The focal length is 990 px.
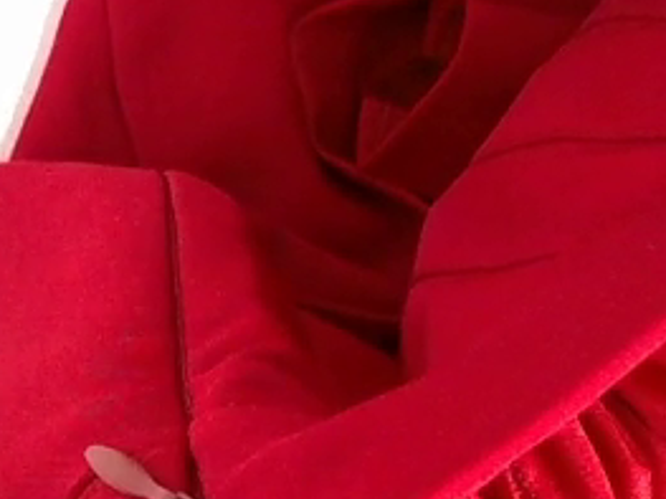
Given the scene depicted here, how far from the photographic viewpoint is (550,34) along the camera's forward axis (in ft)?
0.898

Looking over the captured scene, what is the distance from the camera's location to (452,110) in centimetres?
27.7

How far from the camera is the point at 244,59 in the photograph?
27.7 cm

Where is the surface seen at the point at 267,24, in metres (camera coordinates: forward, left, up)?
(0.278, 0.017, 0.062)

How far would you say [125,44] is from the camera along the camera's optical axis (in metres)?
0.262

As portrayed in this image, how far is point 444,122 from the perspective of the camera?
0.916ft

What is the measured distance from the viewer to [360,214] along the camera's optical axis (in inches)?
11.34

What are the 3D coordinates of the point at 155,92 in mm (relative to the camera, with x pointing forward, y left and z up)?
(267, 47, 41)

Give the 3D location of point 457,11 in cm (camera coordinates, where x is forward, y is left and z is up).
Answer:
(28.2, -3.6, 6.7)

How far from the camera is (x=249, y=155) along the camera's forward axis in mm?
278

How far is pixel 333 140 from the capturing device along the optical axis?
288mm

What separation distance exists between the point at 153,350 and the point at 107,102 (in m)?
0.106

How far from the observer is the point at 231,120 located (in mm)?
276
